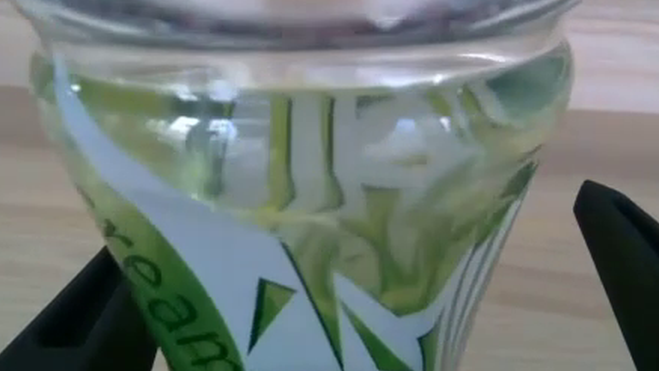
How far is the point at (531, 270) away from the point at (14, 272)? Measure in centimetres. 25.9 cm
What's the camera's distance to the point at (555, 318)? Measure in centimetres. 21.2 cm
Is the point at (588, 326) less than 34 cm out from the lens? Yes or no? yes
